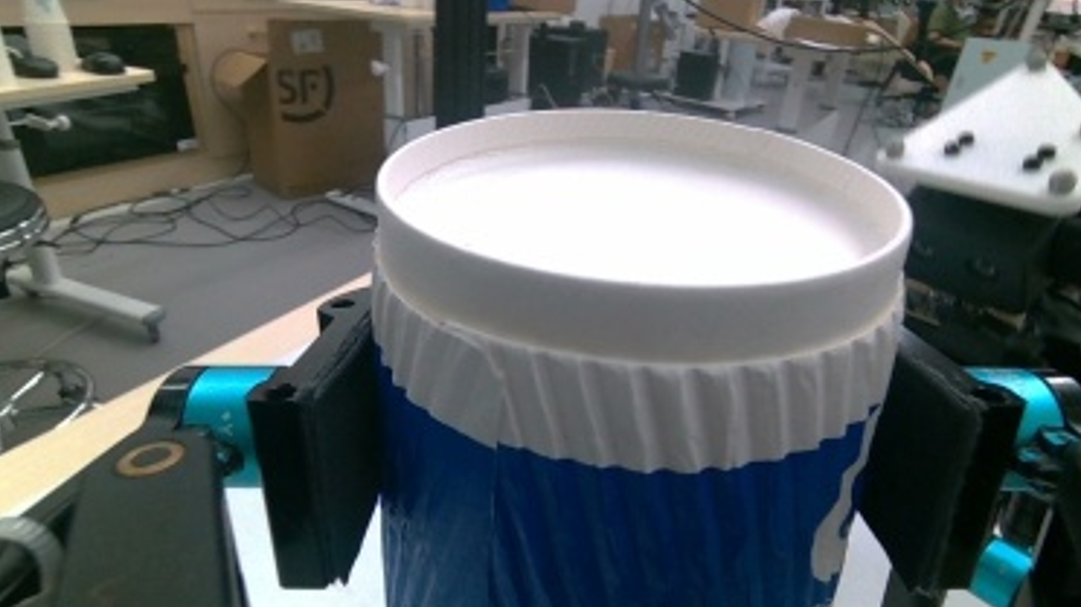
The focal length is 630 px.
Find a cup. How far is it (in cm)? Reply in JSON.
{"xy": [637, 297], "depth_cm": 5.7}
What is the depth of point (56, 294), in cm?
161.3
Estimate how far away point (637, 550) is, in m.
0.064
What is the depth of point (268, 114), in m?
2.367
